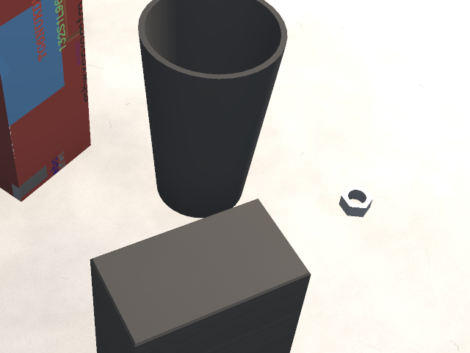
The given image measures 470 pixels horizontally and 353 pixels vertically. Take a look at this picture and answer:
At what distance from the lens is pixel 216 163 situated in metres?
0.427

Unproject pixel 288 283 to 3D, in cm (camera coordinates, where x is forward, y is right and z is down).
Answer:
(34.0, 2.2, 4.4)

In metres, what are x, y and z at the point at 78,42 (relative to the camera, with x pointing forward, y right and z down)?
(0.432, -0.082, -0.070)

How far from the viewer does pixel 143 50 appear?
389 mm

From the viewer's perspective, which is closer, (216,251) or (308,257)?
(216,251)

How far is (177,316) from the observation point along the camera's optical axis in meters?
0.324

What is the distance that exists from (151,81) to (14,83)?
2.68 inches

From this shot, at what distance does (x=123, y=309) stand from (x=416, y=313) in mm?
181

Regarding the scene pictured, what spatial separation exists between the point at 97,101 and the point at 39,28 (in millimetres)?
125

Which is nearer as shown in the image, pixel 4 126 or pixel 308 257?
pixel 4 126

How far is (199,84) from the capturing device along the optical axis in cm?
37.8

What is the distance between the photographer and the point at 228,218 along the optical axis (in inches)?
14.13

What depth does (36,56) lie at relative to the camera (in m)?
0.408

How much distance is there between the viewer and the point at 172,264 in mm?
340

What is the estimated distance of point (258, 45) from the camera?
429mm

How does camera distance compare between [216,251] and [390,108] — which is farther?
[390,108]

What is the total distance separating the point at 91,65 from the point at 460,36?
0.266m
